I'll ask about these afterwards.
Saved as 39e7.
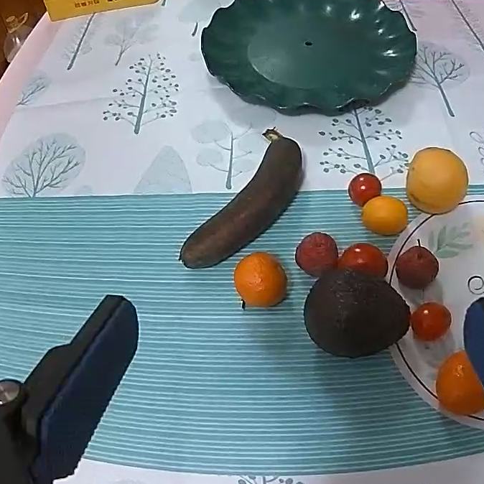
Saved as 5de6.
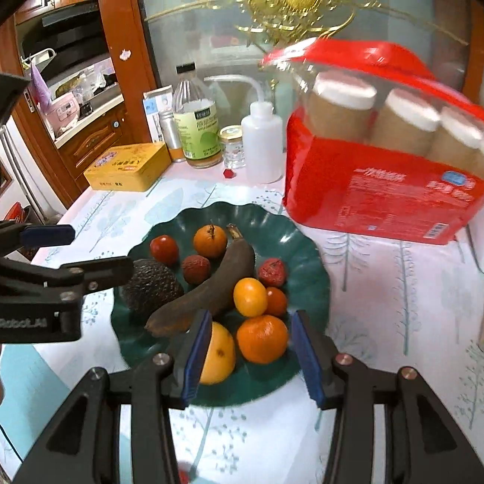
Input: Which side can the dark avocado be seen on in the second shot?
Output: left
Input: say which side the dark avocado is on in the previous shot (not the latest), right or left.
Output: right
